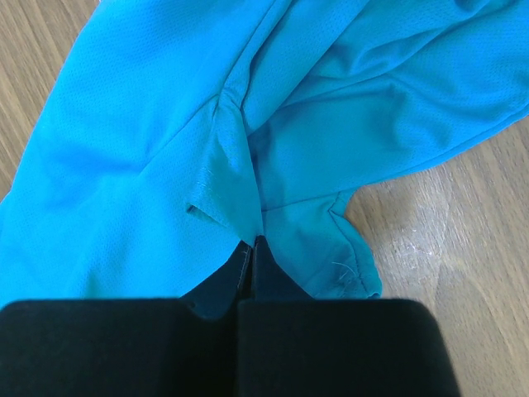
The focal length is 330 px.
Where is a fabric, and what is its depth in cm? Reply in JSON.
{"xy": [204, 126], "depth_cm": 14.6}
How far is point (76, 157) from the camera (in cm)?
16.5
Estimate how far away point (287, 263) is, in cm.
16.4
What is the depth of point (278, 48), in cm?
13.4
